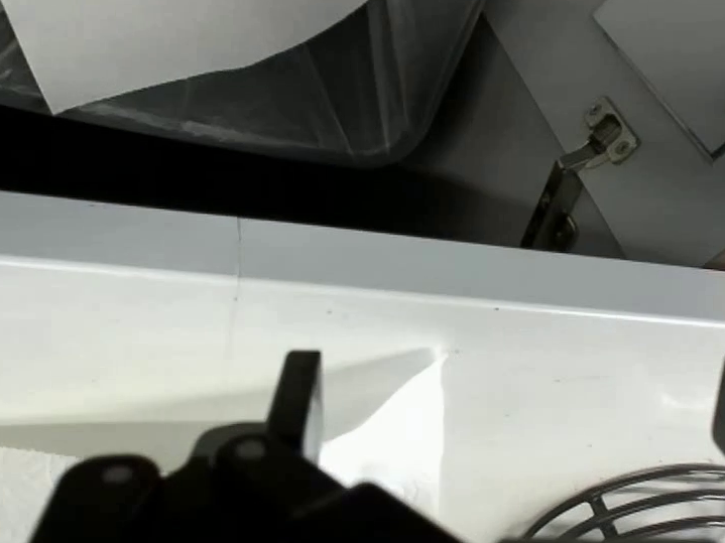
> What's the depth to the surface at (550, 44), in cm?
53.3 centimetres
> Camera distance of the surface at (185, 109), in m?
0.571 metres
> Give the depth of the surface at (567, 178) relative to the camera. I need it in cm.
46.6 centimetres
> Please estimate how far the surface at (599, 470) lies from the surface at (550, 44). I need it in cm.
30.3 centimetres
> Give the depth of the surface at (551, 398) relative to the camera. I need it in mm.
348 millimetres
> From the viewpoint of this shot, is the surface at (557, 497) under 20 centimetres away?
no
